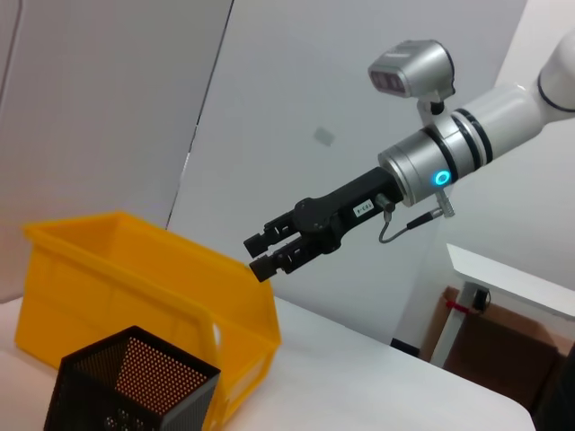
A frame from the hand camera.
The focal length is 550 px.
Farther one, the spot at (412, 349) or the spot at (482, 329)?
the spot at (412, 349)
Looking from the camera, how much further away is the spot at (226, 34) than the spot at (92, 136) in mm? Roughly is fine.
around 234 mm
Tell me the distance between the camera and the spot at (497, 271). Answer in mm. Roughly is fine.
around 2184 mm
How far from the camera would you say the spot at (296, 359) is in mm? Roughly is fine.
around 672 mm
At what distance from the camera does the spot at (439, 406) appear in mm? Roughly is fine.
around 680 mm
